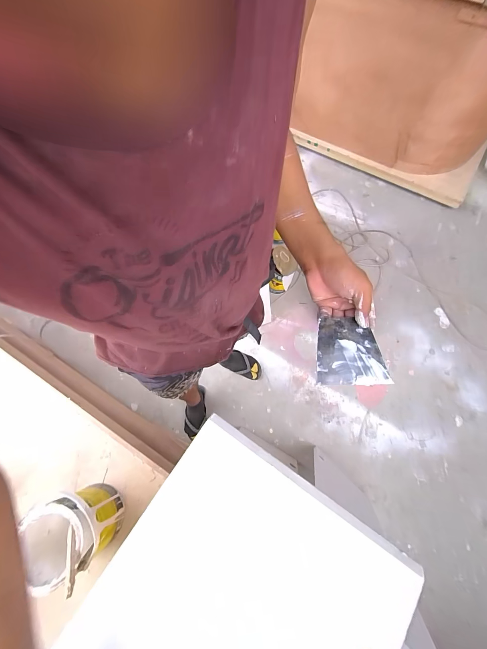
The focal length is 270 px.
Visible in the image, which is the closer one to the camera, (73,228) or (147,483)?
(73,228)

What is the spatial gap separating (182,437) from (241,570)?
96.2 cm

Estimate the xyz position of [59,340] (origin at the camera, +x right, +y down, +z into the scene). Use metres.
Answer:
(-0.915, 0.081, 1.361)

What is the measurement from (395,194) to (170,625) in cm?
196.5

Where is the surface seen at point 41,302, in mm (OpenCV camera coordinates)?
(-154, -17, 208)

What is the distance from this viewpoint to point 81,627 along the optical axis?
28.4 centimetres

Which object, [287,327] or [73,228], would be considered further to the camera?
[287,327]

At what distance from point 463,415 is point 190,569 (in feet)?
4.39

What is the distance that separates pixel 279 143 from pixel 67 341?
1473mm

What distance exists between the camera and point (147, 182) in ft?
0.60

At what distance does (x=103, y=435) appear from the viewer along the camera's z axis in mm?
828

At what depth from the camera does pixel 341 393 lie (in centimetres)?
129.6

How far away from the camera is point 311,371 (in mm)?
1345

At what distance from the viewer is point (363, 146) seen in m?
1.61

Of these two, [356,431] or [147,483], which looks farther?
[356,431]

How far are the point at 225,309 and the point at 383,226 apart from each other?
5.260 feet

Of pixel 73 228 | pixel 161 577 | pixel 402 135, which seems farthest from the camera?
pixel 402 135

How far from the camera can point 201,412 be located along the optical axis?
1.29 m

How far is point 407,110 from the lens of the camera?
53.64 inches

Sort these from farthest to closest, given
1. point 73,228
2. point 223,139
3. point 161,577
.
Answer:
point 161,577, point 223,139, point 73,228

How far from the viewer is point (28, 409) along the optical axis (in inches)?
32.68

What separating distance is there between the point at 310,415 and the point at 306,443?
0.12 m

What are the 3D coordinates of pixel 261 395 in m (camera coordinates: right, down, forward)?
(0.088, 0.345, 1.325)
